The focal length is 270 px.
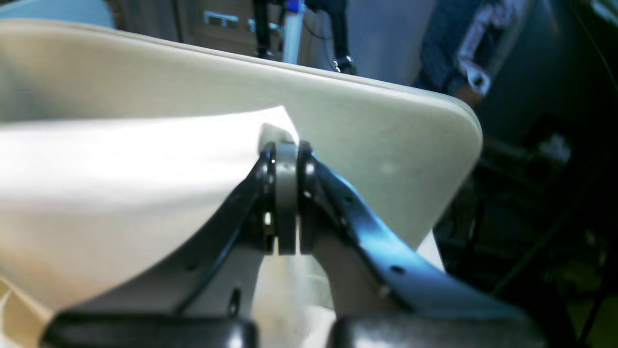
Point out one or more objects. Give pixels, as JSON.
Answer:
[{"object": "shirt", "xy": [120, 169]}]

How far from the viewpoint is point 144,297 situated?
4.8cm
